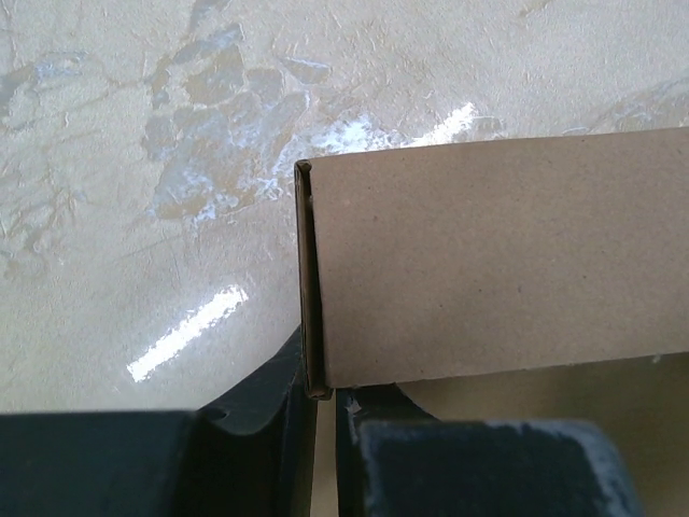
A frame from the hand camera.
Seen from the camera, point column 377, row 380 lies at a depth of 8.3 centimeters.
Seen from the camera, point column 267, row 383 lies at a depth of 9.0 centimeters.
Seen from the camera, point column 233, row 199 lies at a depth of 18.1 centimeters.
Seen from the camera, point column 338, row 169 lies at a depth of 9.1 centimeters.
